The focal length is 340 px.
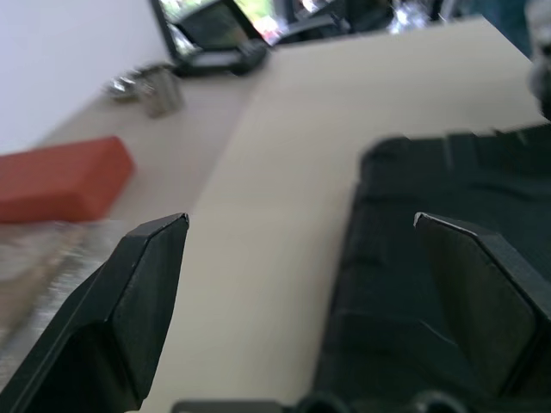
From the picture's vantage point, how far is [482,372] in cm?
7.2

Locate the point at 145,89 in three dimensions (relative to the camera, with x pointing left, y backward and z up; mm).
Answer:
(212, -541, 190)

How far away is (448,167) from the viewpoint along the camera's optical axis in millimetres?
241

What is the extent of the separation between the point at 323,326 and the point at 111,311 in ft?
0.528

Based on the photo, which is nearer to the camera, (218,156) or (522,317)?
(522,317)

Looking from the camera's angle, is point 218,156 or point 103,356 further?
point 218,156

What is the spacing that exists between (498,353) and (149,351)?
7.2 centimetres

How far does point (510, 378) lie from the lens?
6.4cm

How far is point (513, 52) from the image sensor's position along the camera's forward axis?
0.479 m

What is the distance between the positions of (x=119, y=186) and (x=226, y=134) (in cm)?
15.2

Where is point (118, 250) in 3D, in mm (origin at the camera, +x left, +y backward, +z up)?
(34, -72, -9)

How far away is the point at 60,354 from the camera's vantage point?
5.4 cm

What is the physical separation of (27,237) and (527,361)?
397mm

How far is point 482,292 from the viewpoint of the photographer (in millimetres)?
71

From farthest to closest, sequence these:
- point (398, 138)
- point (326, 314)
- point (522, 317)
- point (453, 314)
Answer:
point (398, 138), point (326, 314), point (453, 314), point (522, 317)

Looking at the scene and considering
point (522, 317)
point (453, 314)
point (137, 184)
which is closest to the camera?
point (522, 317)

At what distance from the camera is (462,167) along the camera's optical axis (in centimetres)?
23.7

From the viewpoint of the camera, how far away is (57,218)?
0.354m

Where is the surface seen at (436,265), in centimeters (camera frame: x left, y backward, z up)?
(-4.4, -9.2, -1.6)

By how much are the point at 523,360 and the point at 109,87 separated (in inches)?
30.38

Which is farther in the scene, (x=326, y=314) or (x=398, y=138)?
(x=398, y=138)

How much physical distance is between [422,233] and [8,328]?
0.966ft

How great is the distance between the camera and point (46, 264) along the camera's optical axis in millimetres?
291
